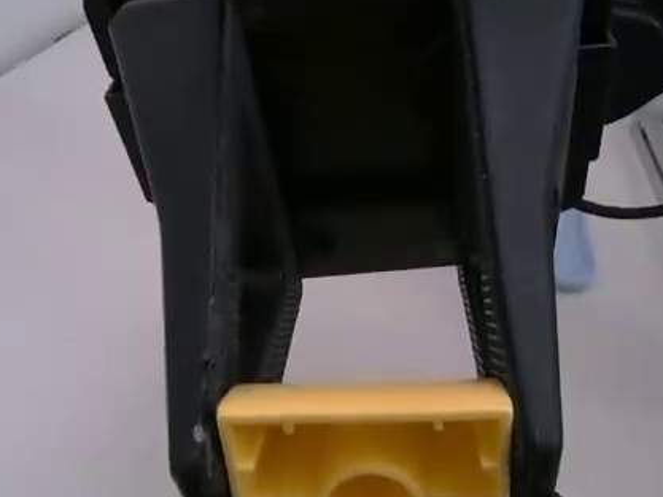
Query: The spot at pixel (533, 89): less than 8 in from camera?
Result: Yes
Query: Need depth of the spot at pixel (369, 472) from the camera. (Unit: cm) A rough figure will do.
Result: Around 7 cm
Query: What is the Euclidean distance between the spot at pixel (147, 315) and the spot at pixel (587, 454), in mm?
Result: Around 295 mm
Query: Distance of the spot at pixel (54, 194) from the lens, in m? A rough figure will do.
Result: Around 0.48 m
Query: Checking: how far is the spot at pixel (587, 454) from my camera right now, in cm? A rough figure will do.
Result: Around 38 cm
